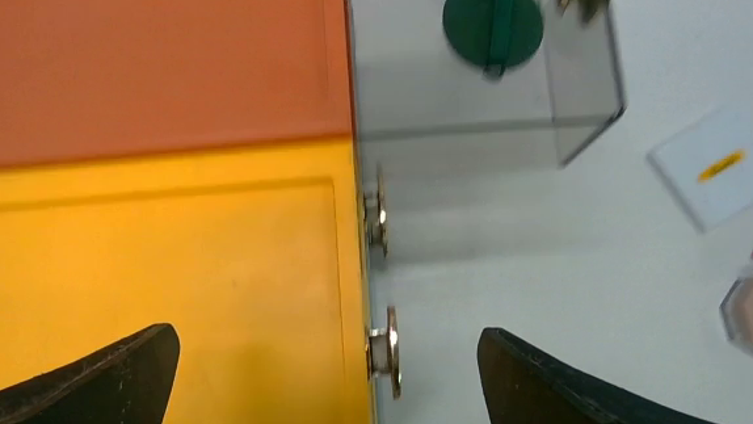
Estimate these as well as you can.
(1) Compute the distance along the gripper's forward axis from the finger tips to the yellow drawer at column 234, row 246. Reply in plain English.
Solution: Approximately 2.0 inches.
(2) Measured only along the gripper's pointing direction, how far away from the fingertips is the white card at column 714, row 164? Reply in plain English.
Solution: Looks like 9.5 inches.
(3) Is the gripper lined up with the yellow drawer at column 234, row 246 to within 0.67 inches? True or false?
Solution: False
